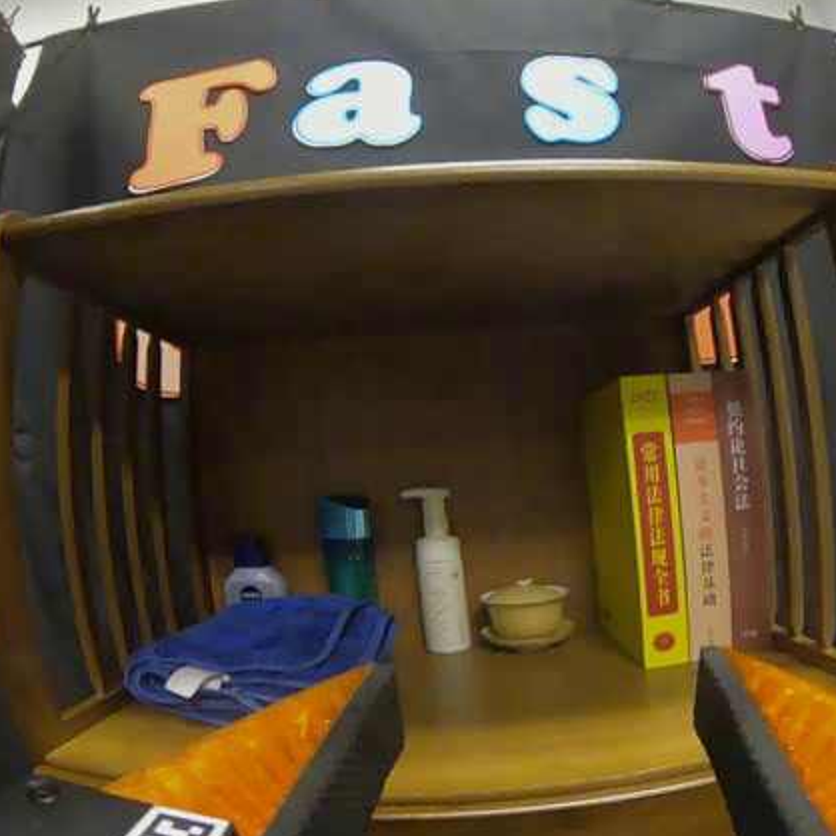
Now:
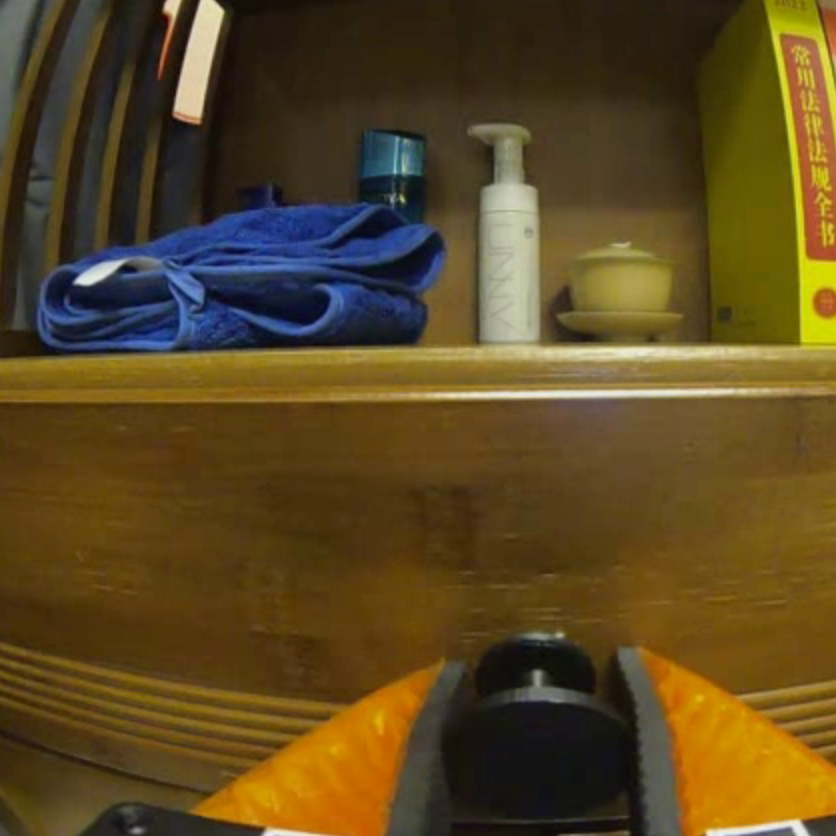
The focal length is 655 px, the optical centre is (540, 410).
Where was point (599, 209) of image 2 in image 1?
[507, 541]
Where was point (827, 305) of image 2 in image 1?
[664, 642]
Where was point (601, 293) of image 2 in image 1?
[510, 625]
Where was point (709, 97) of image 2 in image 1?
[588, 439]
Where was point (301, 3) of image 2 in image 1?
[244, 342]
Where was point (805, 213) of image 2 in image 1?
[646, 583]
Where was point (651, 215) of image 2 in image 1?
[548, 540]
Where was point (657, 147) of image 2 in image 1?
[552, 478]
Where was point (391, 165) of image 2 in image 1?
[345, 530]
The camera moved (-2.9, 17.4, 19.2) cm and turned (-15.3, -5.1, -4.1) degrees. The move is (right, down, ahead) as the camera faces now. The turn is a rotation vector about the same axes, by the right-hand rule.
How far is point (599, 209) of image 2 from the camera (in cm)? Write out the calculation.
In image 1: (507, 541)
Lens distortion: too large to triangulate
Depth ≈ 55.8 cm
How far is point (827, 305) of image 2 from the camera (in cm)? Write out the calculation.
In image 1: (664, 642)
Lens distortion: too large to triangulate
Depth ≈ 38.6 cm
